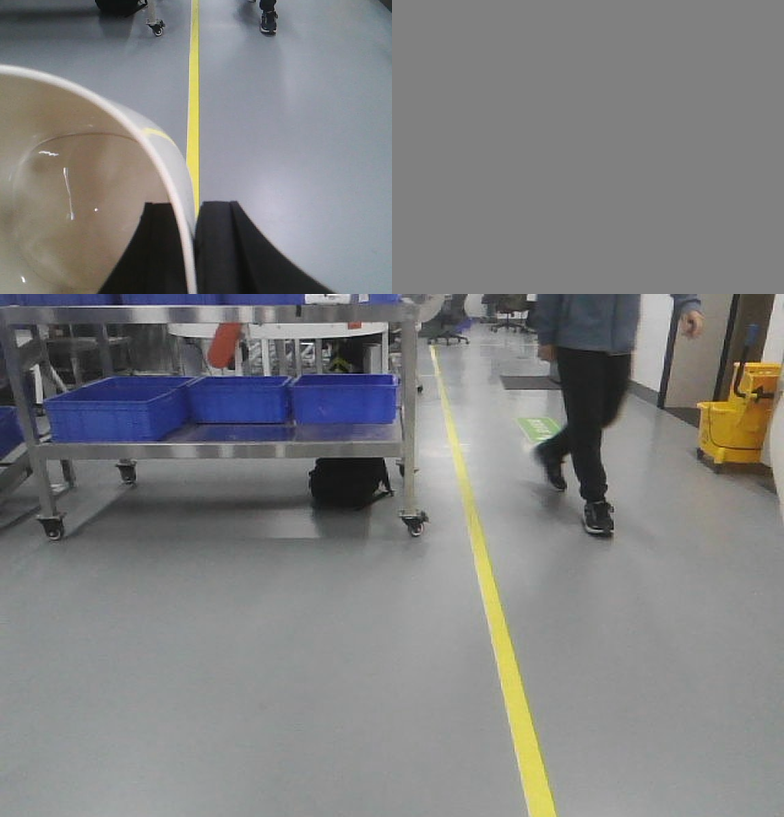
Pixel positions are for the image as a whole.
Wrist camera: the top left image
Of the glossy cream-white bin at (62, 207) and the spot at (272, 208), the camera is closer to the glossy cream-white bin at (62, 207).
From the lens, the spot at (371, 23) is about 2.31 m away.
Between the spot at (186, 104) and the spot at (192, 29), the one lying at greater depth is the spot at (192, 29).
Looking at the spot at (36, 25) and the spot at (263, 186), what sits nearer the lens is the spot at (263, 186).
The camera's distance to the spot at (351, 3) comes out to 2.56 m.
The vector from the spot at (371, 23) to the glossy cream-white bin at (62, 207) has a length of 2.62 m.
